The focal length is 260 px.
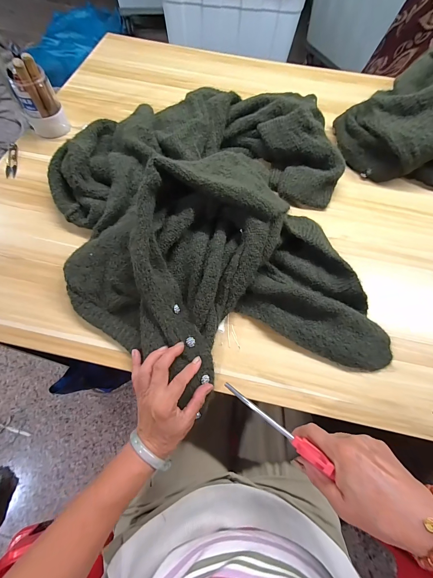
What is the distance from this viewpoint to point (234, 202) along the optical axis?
0.40 m

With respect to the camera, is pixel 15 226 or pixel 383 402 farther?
pixel 15 226

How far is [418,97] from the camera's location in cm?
52.5

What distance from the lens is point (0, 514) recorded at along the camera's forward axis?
32.72 inches

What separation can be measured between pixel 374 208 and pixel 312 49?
6.641ft

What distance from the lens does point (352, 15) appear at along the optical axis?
1.48 m

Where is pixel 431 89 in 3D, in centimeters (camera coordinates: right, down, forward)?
(43.8, -40.6, 52.2)

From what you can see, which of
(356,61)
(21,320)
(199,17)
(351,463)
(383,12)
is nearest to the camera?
(351,463)

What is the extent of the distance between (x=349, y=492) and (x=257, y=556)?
0.13m

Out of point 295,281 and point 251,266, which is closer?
point 251,266

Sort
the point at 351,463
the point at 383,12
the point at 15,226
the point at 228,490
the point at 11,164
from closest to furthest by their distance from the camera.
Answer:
1. the point at 351,463
2. the point at 228,490
3. the point at 15,226
4. the point at 11,164
5. the point at 383,12

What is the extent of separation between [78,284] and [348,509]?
449mm

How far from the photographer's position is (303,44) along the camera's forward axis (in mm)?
1882

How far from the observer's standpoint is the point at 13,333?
415 mm

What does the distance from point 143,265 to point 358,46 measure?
2.00 m

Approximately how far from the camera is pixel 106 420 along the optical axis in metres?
0.98

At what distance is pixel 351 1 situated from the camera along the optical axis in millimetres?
1456

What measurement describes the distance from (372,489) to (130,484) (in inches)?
10.81

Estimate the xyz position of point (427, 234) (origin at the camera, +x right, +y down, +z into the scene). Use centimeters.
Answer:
(45.3, -11.7, 55.0)

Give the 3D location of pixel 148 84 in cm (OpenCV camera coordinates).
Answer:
(-19.1, -56.9, 71.6)

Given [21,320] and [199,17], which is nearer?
[21,320]

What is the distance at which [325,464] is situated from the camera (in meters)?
0.26

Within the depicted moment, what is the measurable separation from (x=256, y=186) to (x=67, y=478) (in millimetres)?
1122
